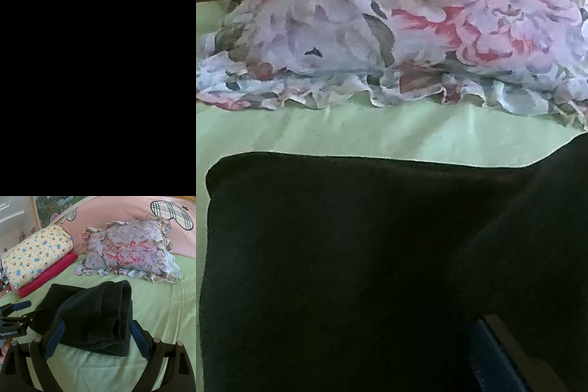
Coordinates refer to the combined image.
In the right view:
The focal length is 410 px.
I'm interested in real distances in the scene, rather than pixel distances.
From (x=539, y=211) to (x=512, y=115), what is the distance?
8.24 inches

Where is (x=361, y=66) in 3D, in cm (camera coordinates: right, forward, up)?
(-2.5, 36.1, 11.8)

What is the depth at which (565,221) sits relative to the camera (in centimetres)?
16.4

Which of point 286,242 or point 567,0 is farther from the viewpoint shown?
point 567,0

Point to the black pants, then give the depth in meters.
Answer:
(370, 313), 0.147 meters

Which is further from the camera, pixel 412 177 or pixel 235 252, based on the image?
pixel 412 177

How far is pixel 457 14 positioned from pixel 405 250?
10.14 inches

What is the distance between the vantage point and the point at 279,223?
160 millimetres

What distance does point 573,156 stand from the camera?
7.40 inches

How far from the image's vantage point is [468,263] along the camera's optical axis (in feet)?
0.53

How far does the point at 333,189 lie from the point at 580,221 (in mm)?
108

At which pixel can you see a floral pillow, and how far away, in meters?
(402, 0), 0.340 meters

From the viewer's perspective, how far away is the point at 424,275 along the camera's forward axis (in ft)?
0.53

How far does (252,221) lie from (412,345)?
0.08 metres

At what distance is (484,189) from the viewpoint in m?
0.19

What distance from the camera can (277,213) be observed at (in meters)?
0.16

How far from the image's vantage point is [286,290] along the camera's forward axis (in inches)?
5.67

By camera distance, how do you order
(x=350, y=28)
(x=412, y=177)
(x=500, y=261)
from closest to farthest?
(x=500, y=261) < (x=412, y=177) < (x=350, y=28)

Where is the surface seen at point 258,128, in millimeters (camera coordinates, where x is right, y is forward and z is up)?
(-105, 309, 54)
